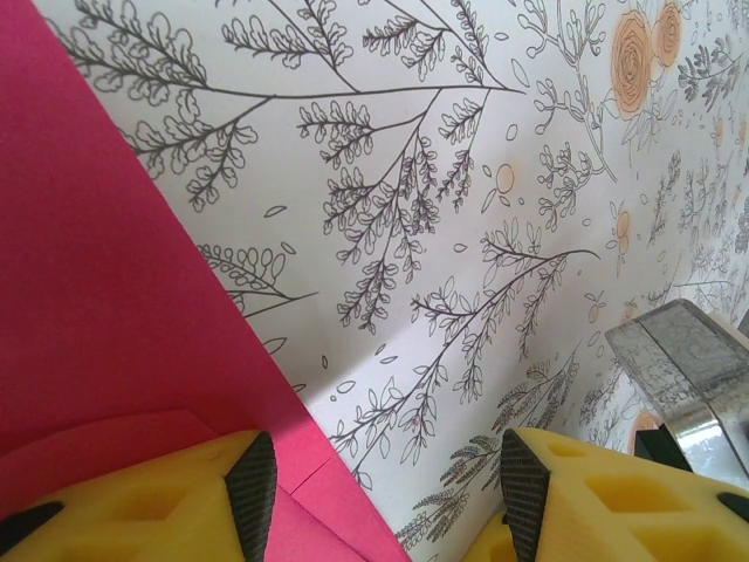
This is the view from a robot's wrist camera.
In the pointing direction, the distance still to close between the jaws and the paper located at (x=433, y=193) is 4.7 centimeters.
Seen from the hand camera, aiming at the paper located at (x=433, y=193) calls for a shift up.
Compared with the jaws, the paper located at (x=433, y=193) is off to the right.
